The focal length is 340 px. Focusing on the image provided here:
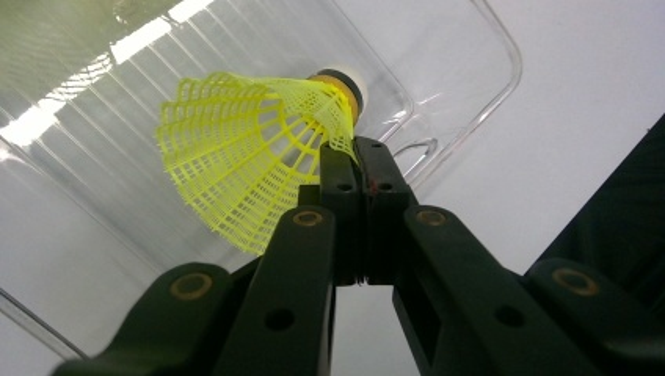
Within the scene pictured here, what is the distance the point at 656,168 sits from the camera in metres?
0.264

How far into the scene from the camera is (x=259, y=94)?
143 mm

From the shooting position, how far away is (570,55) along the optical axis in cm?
21.1

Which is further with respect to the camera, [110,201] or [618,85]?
[618,85]

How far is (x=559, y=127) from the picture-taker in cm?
21.3

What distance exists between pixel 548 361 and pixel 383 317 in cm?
15.5

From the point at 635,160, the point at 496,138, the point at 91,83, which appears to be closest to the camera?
the point at 91,83

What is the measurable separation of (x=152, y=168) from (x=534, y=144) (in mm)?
215

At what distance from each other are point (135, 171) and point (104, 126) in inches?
0.93

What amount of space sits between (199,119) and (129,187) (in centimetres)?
5.4

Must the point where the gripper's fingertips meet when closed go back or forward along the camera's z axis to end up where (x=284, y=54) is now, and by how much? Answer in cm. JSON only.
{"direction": "forward", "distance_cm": 6.1}

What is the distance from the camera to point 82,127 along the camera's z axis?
14.9 cm

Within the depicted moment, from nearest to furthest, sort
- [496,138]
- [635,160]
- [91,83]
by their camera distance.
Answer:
[91,83] < [496,138] < [635,160]

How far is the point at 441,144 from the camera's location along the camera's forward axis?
0.194 meters

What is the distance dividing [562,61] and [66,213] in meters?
0.283

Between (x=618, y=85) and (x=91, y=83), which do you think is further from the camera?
(x=618, y=85)

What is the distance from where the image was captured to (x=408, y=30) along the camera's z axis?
184 mm

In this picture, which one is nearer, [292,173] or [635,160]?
[292,173]

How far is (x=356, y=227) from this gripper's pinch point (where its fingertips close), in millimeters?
25

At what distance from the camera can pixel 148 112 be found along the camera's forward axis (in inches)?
6.10

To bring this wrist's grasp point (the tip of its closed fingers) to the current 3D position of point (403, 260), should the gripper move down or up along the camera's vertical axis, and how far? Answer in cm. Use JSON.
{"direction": "down", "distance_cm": 2.2}

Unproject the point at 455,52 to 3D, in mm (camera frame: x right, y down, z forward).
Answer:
(69, -77, 192)

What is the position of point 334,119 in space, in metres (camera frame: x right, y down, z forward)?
(0.001, -0.024, 0.118)

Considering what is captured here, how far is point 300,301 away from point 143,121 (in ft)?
0.451

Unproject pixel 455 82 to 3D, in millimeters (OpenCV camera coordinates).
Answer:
(70, -61, 193)

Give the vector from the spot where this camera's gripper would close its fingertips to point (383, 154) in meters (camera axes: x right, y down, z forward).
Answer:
(0.011, -0.006, -0.001)

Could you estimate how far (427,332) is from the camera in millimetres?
74
